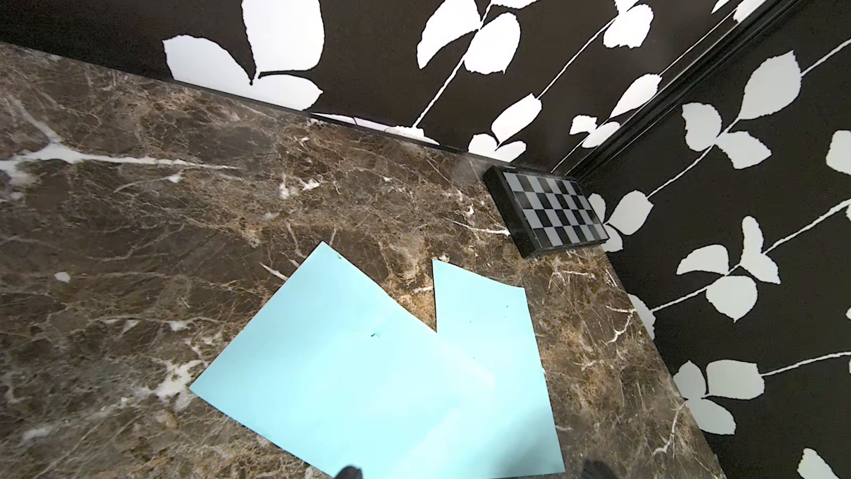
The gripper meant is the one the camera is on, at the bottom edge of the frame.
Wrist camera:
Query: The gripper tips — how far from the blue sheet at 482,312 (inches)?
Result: 13
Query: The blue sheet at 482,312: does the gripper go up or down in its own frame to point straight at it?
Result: down
